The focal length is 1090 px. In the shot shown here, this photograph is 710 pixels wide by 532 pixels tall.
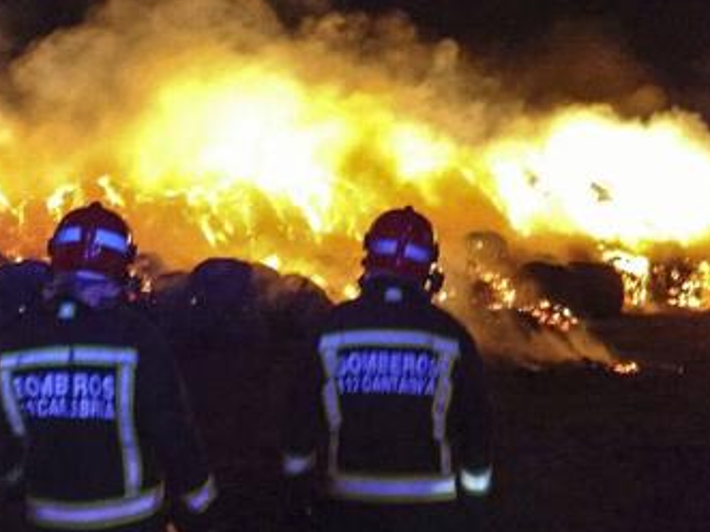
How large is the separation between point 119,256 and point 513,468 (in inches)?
218

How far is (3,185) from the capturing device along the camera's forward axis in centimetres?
2257

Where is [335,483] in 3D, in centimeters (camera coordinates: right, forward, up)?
(-6, 359, -71)

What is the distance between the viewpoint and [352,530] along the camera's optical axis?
11.7ft

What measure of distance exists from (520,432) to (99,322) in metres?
6.88

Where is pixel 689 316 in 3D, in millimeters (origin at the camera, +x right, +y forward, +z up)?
(6344, 21075, -951)

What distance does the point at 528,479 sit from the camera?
7.90 metres

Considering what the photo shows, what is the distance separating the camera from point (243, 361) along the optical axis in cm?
1276

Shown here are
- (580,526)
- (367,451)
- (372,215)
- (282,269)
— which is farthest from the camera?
(372,215)

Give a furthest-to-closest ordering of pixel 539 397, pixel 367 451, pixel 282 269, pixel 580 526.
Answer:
pixel 282 269 → pixel 539 397 → pixel 580 526 → pixel 367 451

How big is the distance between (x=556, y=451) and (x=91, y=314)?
6.31m

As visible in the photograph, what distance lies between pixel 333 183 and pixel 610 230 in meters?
7.07

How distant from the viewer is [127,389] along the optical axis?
3.08 meters

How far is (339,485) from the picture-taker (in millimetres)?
3575

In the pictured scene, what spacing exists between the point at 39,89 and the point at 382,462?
21.9m

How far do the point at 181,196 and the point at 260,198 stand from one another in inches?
62.9

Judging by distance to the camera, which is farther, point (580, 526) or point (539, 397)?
point (539, 397)

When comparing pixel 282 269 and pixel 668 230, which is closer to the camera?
pixel 282 269

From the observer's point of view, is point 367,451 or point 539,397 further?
point 539,397

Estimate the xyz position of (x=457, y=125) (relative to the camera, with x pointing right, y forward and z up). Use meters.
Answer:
(2.39, 25.44, 3.28)

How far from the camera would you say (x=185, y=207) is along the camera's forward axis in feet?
69.8

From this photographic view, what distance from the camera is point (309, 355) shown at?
3.59 metres

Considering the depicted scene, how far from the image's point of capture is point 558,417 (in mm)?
10243
